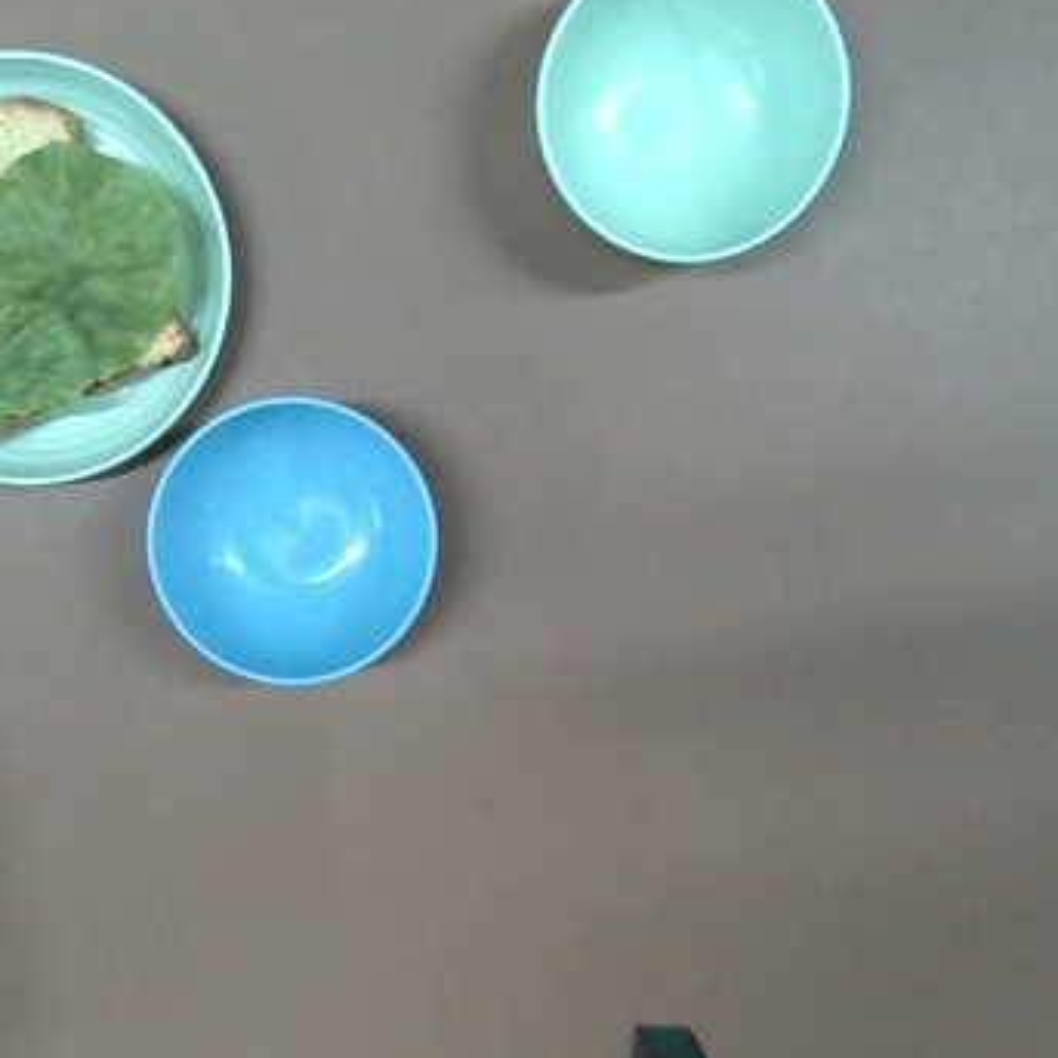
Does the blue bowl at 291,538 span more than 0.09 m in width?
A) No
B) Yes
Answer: B
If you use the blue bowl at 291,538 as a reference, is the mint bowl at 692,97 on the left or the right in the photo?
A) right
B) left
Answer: A
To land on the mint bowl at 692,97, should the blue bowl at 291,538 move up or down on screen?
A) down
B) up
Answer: B
